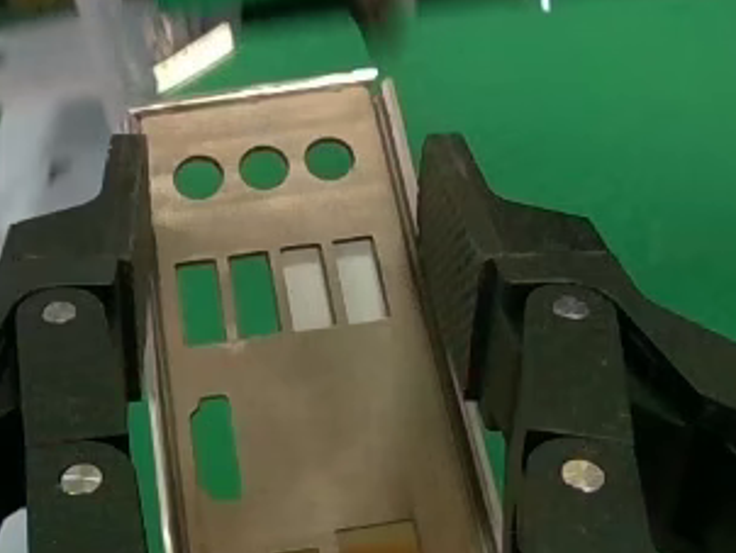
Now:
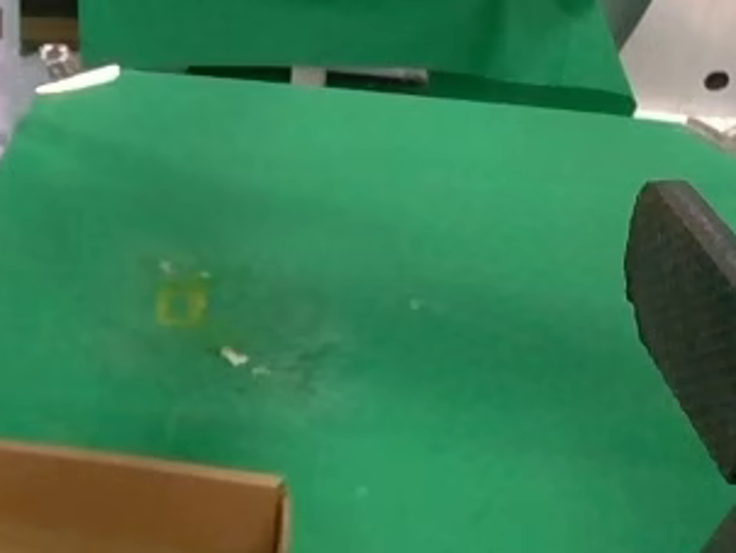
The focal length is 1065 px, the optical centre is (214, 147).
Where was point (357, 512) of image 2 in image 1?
hidden
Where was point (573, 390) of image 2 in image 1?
out of view
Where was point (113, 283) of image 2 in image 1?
hidden
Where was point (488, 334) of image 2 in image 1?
out of view
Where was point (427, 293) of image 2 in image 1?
[669, 229]
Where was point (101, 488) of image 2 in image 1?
out of view
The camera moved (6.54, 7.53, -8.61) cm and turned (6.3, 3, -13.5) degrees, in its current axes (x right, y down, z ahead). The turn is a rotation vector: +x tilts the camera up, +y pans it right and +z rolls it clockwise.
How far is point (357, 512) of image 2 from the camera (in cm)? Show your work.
Match in image 1: hidden, so can't triangulate
Depth by eye ≈ 55.7 cm
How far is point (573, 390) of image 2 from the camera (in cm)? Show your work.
Match in image 1: out of view, so can't triangulate
Depth by eye ≈ 63.6 cm
